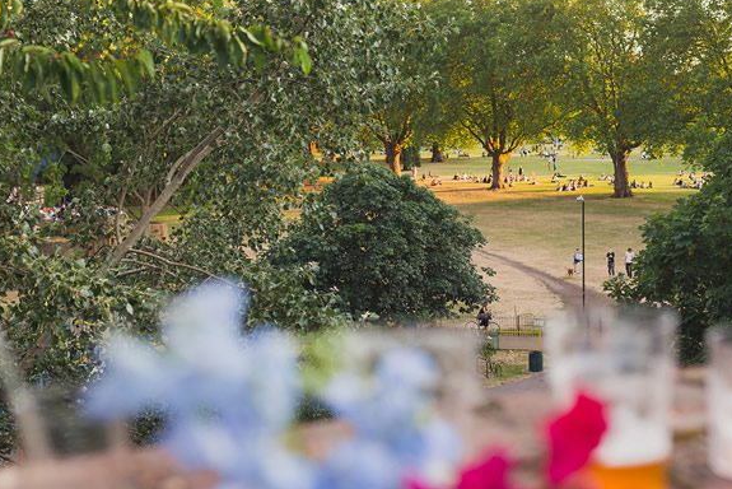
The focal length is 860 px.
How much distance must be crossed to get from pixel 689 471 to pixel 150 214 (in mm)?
8664

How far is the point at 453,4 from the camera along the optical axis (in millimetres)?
53738

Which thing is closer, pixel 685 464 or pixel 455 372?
pixel 455 372

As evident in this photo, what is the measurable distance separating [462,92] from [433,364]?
54157 mm

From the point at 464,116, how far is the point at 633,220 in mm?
14365

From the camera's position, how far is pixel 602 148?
1979 inches

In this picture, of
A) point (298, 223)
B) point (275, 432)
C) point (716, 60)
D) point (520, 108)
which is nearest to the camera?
point (275, 432)

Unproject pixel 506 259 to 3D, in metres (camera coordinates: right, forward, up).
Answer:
(6.31, 38.40, -0.66)

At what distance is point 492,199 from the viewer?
58.4m

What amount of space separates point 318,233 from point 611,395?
20.8 meters

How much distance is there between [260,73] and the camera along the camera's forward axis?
856 centimetres

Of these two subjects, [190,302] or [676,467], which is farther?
[676,467]

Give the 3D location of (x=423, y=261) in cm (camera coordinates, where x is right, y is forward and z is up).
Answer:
(152, 2262, -45)

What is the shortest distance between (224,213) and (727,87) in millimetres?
32690

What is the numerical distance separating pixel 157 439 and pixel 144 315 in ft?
7.23

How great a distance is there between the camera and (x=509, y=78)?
5177cm

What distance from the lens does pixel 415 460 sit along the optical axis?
1075 millimetres

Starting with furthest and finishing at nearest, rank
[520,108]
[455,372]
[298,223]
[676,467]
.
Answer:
[520,108]
[298,223]
[676,467]
[455,372]

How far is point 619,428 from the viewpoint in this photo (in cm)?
142

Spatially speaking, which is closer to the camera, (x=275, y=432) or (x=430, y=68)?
(x=275, y=432)

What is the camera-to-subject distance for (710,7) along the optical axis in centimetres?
4037

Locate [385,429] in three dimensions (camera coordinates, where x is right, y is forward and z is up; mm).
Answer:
(24, 1063, -230)

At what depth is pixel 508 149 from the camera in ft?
193
